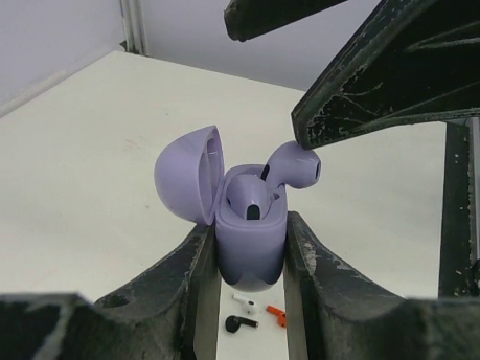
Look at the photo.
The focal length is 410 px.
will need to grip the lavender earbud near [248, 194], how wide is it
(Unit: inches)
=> 0.5 inches.
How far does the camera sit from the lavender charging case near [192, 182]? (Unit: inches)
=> 4.4 inches.
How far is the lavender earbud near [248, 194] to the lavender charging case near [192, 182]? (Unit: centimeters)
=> 1.6 centimeters.
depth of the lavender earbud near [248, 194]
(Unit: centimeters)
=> 11.3 centimeters.
